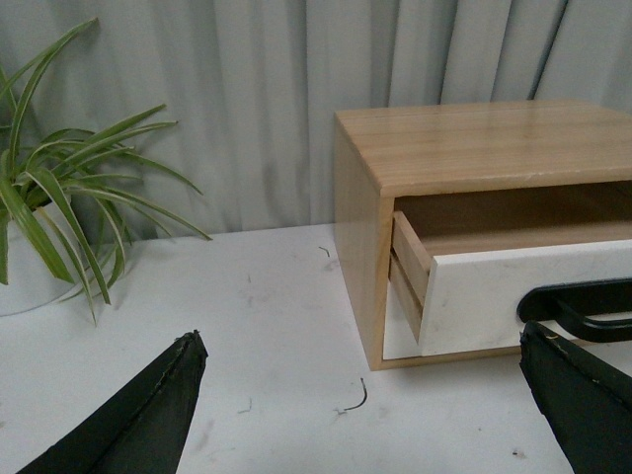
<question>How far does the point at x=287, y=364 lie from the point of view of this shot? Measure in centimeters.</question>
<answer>~42.4 centimeters</answer>
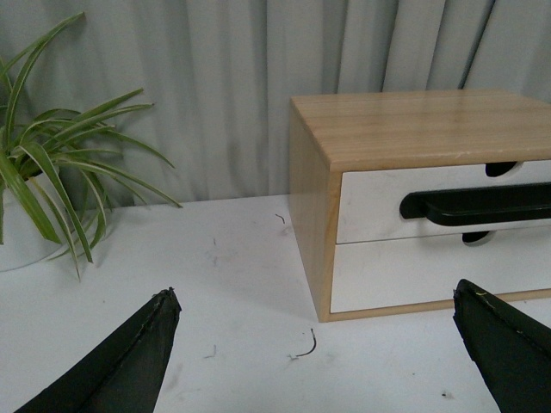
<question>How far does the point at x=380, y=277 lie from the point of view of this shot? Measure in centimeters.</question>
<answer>~38.2 centimeters</answer>
